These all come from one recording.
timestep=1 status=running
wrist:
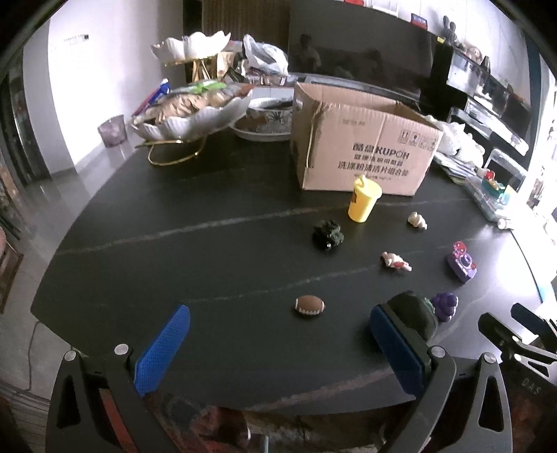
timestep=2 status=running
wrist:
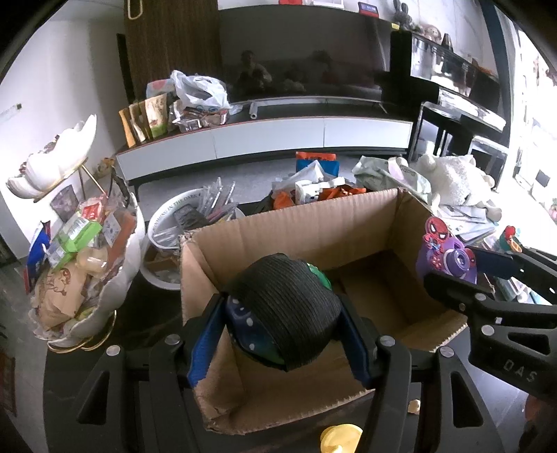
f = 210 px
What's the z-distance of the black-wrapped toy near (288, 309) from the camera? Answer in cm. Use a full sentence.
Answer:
The z-distance from the camera to the black-wrapped toy near (288, 309) is 8.7 cm.
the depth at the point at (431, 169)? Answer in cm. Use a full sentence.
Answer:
From the lens, the point at (431, 169) is about 34.4 cm away.
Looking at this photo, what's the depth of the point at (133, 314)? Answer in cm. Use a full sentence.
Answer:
The z-distance from the camera to the point at (133, 314) is 27.2 cm.
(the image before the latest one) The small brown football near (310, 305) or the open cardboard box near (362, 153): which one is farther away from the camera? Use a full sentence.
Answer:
Between the open cardboard box near (362, 153) and the small brown football near (310, 305), the one that lies farther from the camera is the open cardboard box.
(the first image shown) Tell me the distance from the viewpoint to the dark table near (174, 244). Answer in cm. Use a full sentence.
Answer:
From where the picture was taken, the dark table near (174, 244) is about 26.1 cm away.
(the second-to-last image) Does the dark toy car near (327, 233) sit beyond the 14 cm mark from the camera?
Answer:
yes
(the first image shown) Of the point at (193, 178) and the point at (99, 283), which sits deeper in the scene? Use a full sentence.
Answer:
Of the point at (193, 178) and the point at (99, 283), the more distant from the viewpoint is the point at (193, 178).
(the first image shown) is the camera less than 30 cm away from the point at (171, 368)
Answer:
yes
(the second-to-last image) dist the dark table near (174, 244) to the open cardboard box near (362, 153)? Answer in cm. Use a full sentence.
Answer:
The distance from the dark table near (174, 244) to the open cardboard box near (362, 153) is 29.6 cm.
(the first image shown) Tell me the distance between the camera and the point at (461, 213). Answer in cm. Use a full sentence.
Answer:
The depth of the point at (461, 213) is 34.5 cm.
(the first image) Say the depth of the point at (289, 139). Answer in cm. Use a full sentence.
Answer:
The scene depth at the point at (289, 139) is 46.6 cm.
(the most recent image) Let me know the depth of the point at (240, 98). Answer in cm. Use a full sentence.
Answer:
Seen from the camera, the point at (240, 98) lies at a depth of 115.2 cm.
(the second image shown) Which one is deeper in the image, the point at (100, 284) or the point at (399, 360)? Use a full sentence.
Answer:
Of the point at (399, 360) and the point at (100, 284), the one sitting further away is the point at (100, 284).
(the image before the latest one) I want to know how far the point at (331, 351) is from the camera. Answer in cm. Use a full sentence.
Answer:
The point at (331, 351) sits 18.8 cm from the camera.
